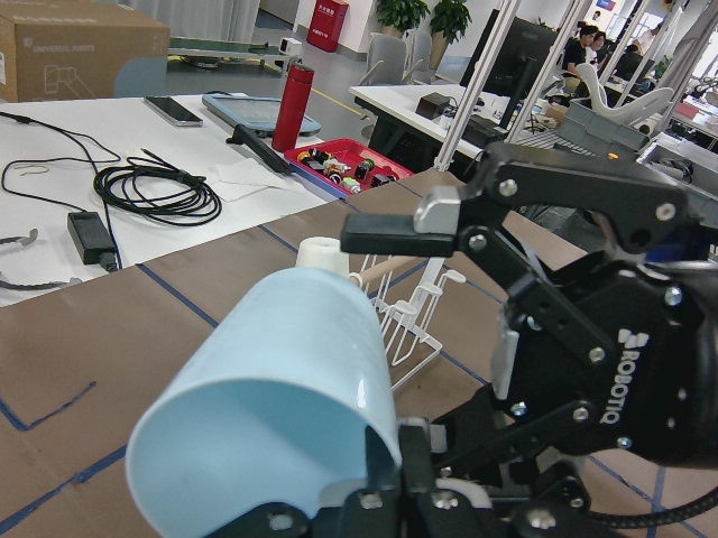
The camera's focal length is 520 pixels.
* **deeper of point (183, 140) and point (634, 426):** point (183, 140)
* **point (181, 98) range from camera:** 1.4 m
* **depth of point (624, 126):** 2.2 m
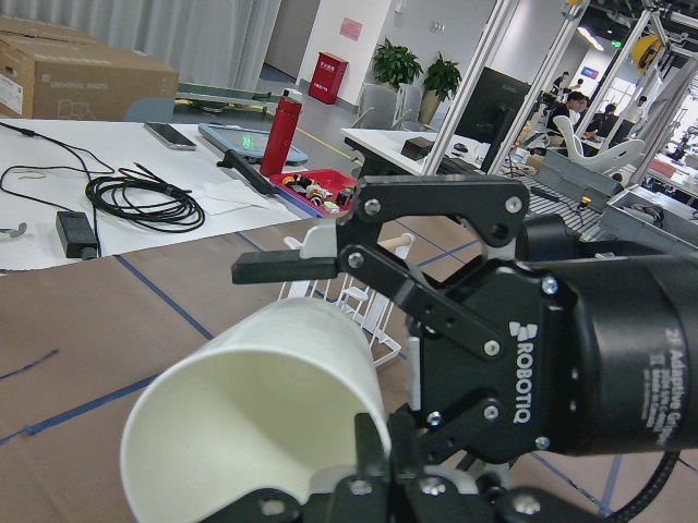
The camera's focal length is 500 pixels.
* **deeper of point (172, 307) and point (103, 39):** point (103, 39)
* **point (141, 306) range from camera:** 0.7 m
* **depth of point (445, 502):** 0.1 m
